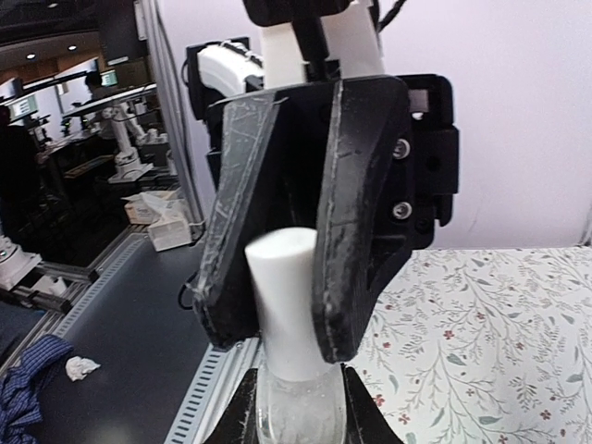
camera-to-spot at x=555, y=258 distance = 0.54 m.
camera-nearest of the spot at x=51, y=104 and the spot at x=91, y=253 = The spot at x=91, y=253.
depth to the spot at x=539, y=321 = 0.41 m.
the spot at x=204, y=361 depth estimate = 0.45 m.
